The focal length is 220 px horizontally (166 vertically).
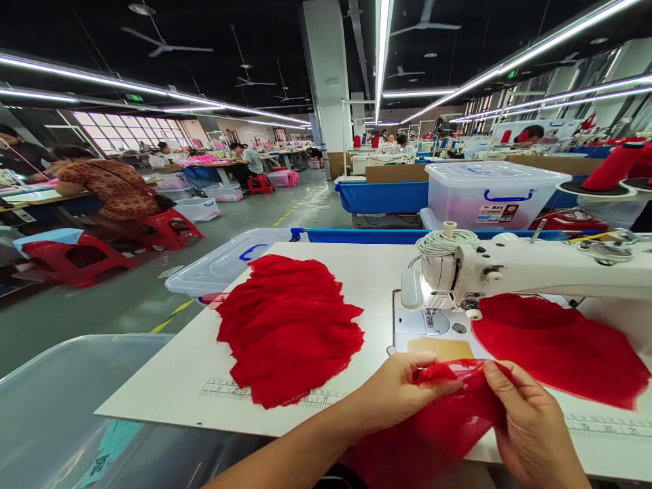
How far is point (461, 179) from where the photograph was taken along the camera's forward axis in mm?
782

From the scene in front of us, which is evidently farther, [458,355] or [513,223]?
[513,223]

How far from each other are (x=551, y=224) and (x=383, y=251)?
201.8 cm

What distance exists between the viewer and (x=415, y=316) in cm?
40.0

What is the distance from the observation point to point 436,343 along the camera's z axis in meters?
0.335

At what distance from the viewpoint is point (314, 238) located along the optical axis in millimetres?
906

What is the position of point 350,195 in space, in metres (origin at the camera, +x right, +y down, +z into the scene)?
(0.205, -0.532, 1.727)

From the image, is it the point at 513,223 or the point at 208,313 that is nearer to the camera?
the point at 208,313

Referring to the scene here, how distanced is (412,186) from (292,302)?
6.130 ft

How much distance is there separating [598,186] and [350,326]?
62.3 centimetres

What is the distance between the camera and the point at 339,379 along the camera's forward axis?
31.3 centimetres

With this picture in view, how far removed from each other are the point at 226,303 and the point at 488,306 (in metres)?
0.489

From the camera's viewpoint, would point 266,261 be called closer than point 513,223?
Yes

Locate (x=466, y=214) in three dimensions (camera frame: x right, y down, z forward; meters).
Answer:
(0.576, -0.168, 0.802)

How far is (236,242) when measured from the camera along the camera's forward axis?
1.127m

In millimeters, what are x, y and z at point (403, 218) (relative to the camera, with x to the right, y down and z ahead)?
(874, -394, 2325)

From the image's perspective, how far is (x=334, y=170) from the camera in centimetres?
665.9

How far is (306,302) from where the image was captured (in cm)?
37.7

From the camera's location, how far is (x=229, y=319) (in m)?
0.406

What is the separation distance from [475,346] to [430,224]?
917 mm

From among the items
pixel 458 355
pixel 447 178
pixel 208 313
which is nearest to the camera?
pixel 458 355

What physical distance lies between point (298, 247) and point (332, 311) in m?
0.377

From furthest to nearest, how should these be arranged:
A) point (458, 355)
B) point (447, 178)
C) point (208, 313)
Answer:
point (447, 178)
point (208, 313)
point (458, 355)
